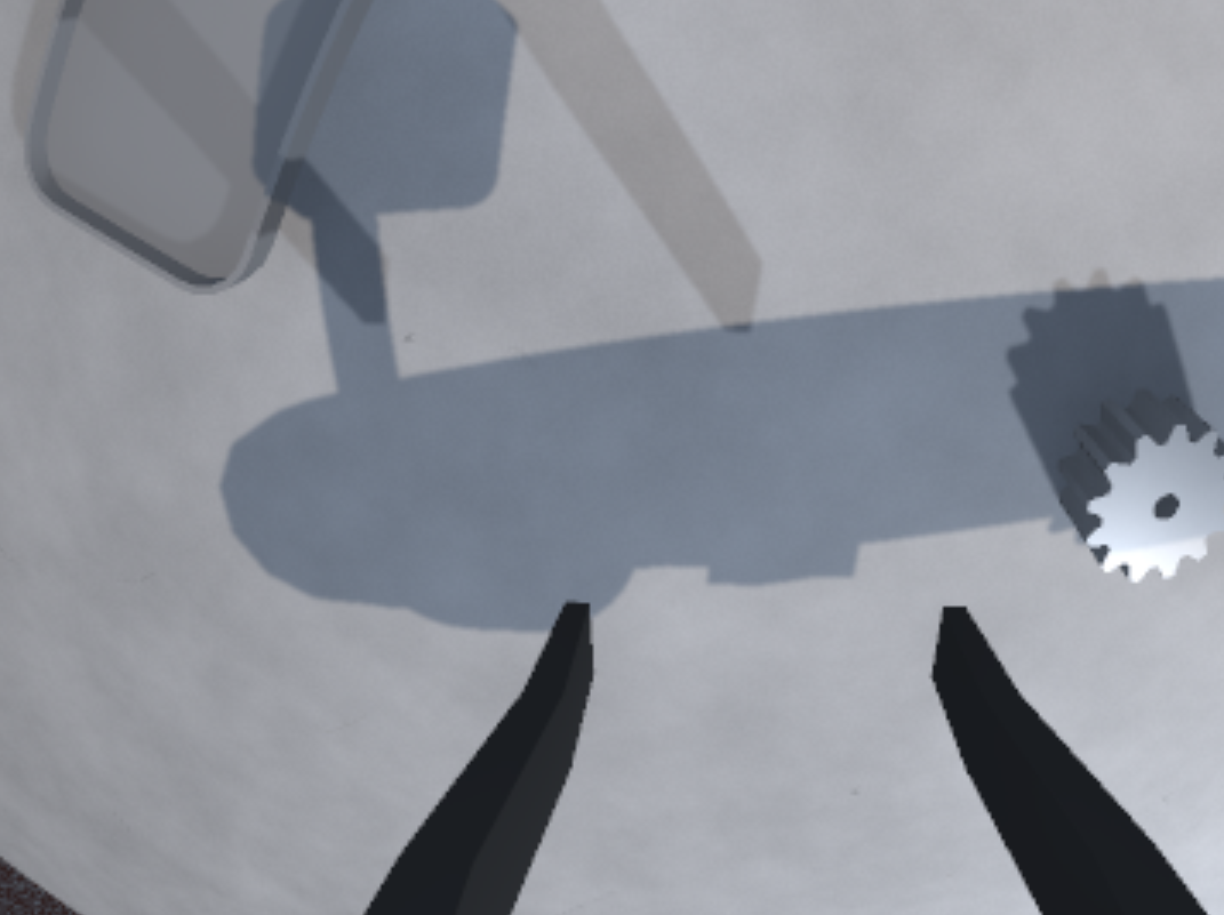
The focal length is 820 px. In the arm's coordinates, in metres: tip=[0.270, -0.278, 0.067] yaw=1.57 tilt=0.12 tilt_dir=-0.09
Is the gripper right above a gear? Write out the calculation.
Gear: at (1143, 478)
Spot straight below the gripper: (761, 530)
Error right in the picture ≈ 0.085 m
Error up in the picture ≈ 0.026 m
Picture right, in the arm's axes = (cos(yaw), sin(yaw)) = (cos(1.57), sin(1.57)) = (0.001, 1.000)
Picture up, in the arm's axes = (-sin(yaw), cos(yaw)) = (-1.000, 0.001)
Move = error right × picture right + error up × picture up = 0.085 × (0.001, 1.000) + 0.026 × (-1.000, 0.001) = (-0.026, 0.085) m
New position = tip + move = (0.270, -0.278) + (-0.026, 0.085) = (0.244, -0.193) m
Length of the move = √((-0.026)² + 0.085²) = 0.089 m
Lined up (within 0.02 m)? 0.089 ≥ 0.02, so no
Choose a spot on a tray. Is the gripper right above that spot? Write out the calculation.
Tray: at (217, 15)
Spot straight below the gripper: (761, 530)
Error right in the picture ≈ -0.124 m
Error up in the picture ≈ 0.127 m
Picture right, in the arm's axes = (cos(yaw), sin(yaw)) = (cos(1.57), sin(1.57)) = (0.001, 1.000)
Picture up, in the arm's axes = (-sin(yaw), cos(yaw)) = (-1.000, 0.001)
Move = error right × picture right + error up × picture up = -0.124 × (0.001, 1.000) + 0.127 × (-1.000, 0.001) = (-0.127, -0.124) m
New position = tip + move = (0.270, -0.278) + (-0.127, -0.124) = (0.143, -0.402) m
Length of the move = √((-0.127)² + (-0.124)²) = 0.177 m
Lined up (within 0.02 m)? 0.177 ≥ 0.02, so no
